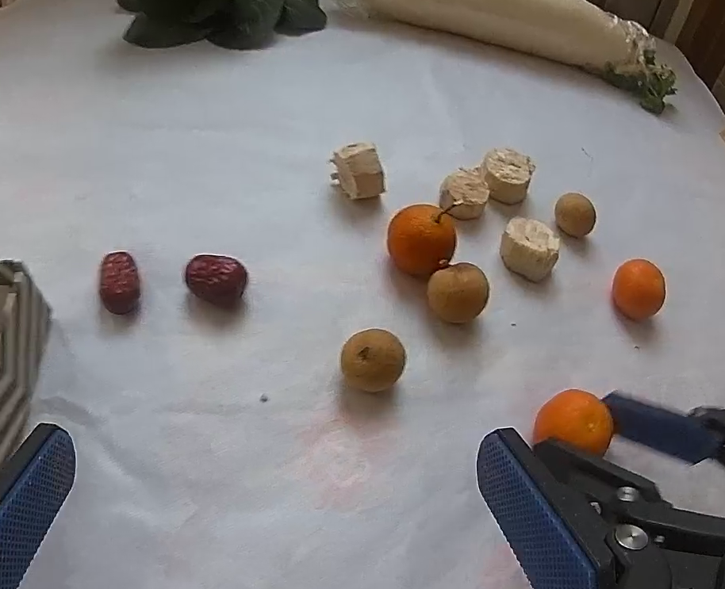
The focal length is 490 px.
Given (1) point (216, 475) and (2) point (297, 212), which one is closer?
(1) point (216, 475)

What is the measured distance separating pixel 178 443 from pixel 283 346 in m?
0.058

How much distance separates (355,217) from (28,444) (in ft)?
0.609

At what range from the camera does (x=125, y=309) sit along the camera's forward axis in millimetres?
187

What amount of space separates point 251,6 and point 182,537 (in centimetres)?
34.6

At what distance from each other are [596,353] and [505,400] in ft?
0.204

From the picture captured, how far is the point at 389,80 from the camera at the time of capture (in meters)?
0.321

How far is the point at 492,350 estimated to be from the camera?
0.213 m

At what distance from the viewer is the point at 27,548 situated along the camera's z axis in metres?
0.071

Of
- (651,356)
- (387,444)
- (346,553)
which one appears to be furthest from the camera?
(651,356)

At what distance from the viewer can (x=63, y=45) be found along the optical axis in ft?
1.012

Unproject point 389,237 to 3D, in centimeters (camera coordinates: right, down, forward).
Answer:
(1.2, -2.5, 21.8)

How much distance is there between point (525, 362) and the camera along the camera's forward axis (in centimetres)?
21.2

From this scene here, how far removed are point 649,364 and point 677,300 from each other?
0.062 m

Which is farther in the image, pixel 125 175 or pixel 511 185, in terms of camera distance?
pixel 511 185

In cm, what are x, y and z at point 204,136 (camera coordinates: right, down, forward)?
(-8.8, -9.2, 26.0)

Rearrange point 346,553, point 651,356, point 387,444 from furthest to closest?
1. point 651,356
2. point 387,444
3. point 346,553

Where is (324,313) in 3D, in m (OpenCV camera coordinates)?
(-0.016, 0.008, 0.208)

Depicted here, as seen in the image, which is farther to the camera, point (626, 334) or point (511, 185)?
point (511, 185)

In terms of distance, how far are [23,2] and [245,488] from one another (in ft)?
1.722

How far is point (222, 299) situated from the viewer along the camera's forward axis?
19.5 cm

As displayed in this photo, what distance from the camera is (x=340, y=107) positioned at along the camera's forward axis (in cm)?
29.3

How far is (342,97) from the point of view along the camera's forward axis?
0.300 m
